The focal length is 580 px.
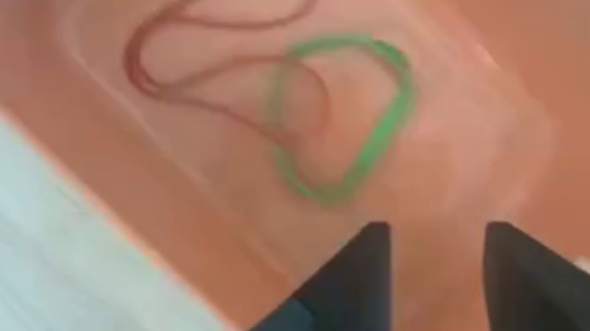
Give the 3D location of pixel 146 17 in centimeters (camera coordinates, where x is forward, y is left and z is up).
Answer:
(21.8, 5.2, 5.3)

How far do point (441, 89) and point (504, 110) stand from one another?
0.026 metres

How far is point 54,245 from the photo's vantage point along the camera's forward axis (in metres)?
0.231

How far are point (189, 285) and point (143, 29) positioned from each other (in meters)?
0.097

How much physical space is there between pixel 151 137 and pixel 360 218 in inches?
3.26

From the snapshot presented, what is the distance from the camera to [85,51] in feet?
0.714

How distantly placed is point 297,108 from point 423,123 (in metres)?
0.048

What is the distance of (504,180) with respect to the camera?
219mm

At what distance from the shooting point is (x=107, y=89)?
0.220 meters

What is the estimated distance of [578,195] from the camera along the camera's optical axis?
0.197 meters

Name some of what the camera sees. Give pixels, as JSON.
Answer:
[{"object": "green rubber band", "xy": [339, 108]}]

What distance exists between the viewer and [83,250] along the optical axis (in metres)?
0.231

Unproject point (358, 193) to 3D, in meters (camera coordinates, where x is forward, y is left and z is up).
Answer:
(0.223, -0.025, -0.011)

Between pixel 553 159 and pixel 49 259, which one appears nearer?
pixel 553 159

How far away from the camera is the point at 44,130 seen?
182 mm

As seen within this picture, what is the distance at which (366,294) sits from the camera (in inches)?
3.00
